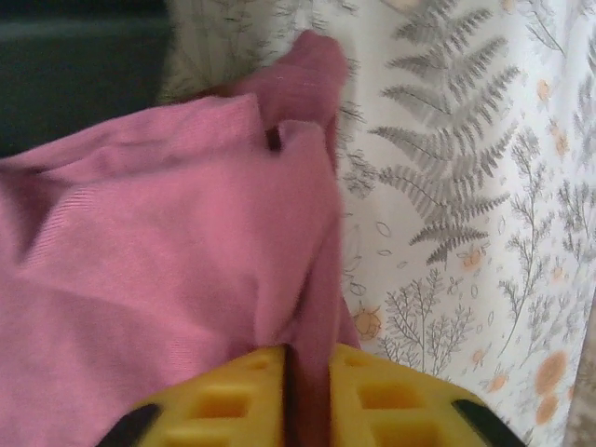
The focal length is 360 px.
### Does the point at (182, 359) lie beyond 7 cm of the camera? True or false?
True.

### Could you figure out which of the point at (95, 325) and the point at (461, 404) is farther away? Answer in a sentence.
It would be the point at (95, 325).

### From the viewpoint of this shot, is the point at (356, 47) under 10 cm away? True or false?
False.

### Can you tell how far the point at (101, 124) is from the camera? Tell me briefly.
9.1 cm from the camera.

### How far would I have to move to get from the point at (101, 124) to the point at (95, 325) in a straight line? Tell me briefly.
Roughly 6.2 cm.

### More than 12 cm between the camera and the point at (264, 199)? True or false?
False.

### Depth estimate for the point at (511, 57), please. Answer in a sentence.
The camera is 19.7 cm from the point at (511, 57).

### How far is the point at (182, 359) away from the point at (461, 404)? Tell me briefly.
Best guess: 8.3 cm.

